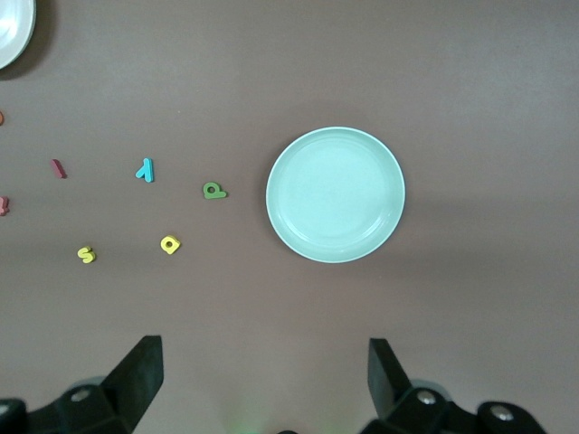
The real-world width of the green plate is close to 198 millimeters.
